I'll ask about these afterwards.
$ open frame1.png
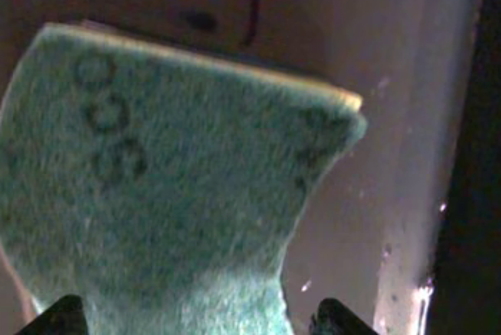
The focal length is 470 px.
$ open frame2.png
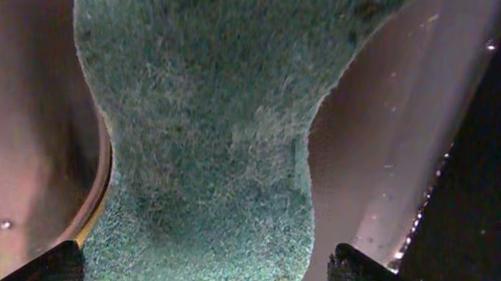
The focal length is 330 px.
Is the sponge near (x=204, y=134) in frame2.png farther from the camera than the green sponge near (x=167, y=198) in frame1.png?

no

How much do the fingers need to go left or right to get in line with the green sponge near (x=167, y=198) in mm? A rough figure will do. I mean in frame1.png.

left by 6

